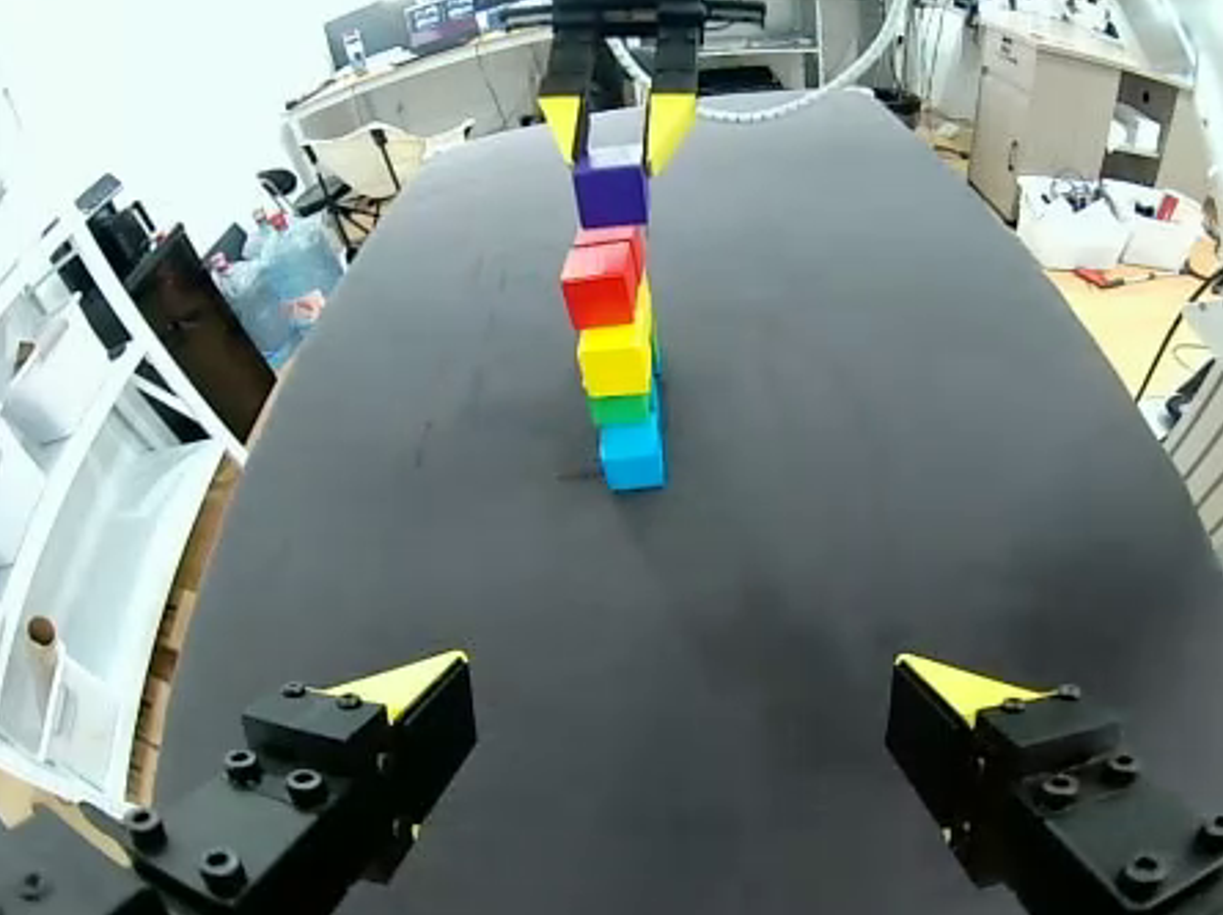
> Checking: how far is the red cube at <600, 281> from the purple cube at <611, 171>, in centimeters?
roughly 5 centimeters
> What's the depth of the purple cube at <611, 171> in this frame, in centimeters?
roughly 23 centimeters
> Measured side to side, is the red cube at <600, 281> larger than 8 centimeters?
no
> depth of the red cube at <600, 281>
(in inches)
roughly 10 inches
